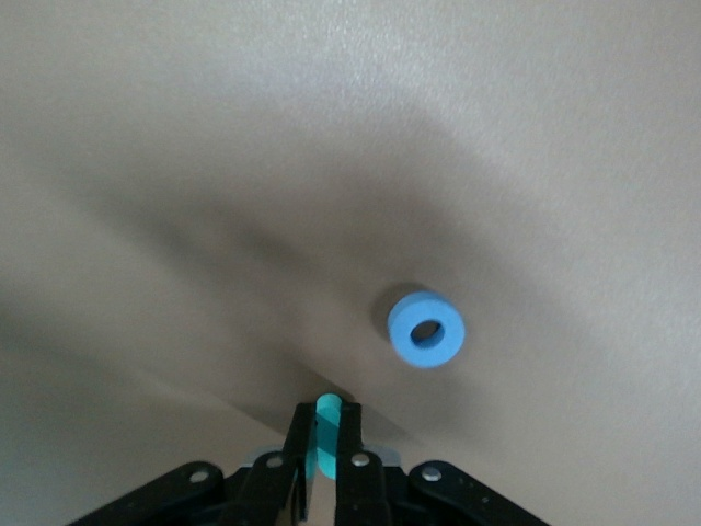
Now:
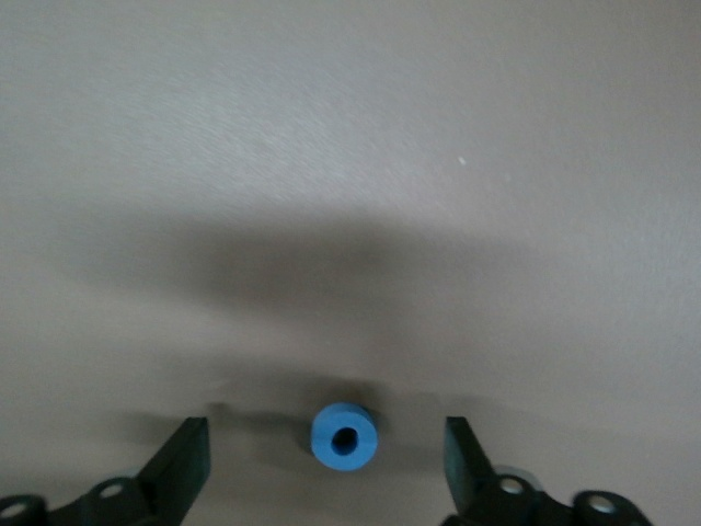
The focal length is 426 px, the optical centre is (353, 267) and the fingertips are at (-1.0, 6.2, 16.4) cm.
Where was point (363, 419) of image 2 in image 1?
[448, 308]
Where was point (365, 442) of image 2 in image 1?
[450, 335]
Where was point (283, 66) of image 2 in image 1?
out of view
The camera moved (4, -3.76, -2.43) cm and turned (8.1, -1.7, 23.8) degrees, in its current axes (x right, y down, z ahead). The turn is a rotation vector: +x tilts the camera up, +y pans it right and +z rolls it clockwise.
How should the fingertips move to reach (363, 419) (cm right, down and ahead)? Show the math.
In image 1: (448, 308)
Lens distortion: small
With the camera's turn undone = (448, 308) rotated by (-8.1, 1.7, -23.8) degrees = (484, 323)
Shift in x = 484 - 363 = 121 px
Pixels from centre = 484 - 353 = 131 px
Depth = (focal length * move right - pixels from centre * move ahead) / shift = (426 * 4 - 131 * (-2.43)) / 121 = (1704 - (-318.33)) / 121 = 2022.33 / 121 = 16.7 cm
Right of the camera = (x - centre x) * depth / focal length = (363 - 353) * 16.7 / 426 = 0.4 cm
Down from the camera = (y - centre y) * depth / focal length = (419 - 267) * 16.7 / 426 = 6.0 cm
From the fingertips = (right, down, depth) - fingertips = (0.4, 6.0, 16.7) - (-1.0, 6.2, 16.4) = (1.4, -0.2, 0.3) cm
Between the fingers? yes
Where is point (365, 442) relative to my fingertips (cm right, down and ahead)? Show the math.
In image 1: (450, 335)
Lens distortion: small
With the camera's turn undone = (450, 335) rotated by (-8.1, 1.7, -23.8) degrees = (498, 348)
Shift in x = 498 - 365 = 133 px
Pixels from centre = 498 - 353 = 145 px
Depth = (focal length * move right - pixels from centre * move ahead) / shift = (426 * 4 - 145 * (-2.43)) / 133 = (1704 - (-352.35)) / 133 = 2056.35 / 133 = 15.5 cm
Right of the camera = (x - centre x) * depth / focal length = (365 - 353) * 15.5 / 426 = 0.4 cm
Down from the camera = (y - centre y) * depth / focal length = (442 - 267) * 15.5 / 426 = 6.4 cm
From the fingertips = (right, down, depth) - fingertips = (0.4, 6.4, 15.5) - (-1.0, 6.2, 16.4) = (1.4, 0.2, -0.9) cm
Between the fingers? yes
